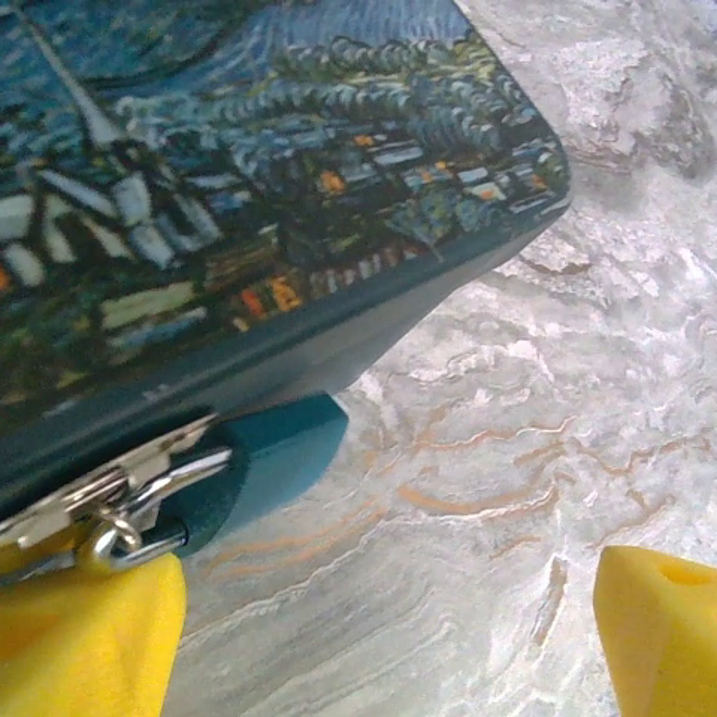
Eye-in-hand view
Relative to my fingertips, how far to the side is the painted box @ (x=194, y=223)?
left by 19 mm
For the TCP to reach the metal hasp @ (x=90, y=493), what translation is needed in the TCP frame?
Options: right by 31 mm; up by 33 mm; back by 21 mm | left by 31 mm; down by 33 mm; back by 21 mm | right by 31 mm; down by 33 mm; back by 21 mm | left by 31 mm; up by 33 mm; back by 21 mm
left by 31 mm; up by 33 mm; back by 21 mm
in gripper frame, up/down to the painted box @ (x=194, y=223)?
Options: down by 59 mm | up by 59 mm
up by 59 mm
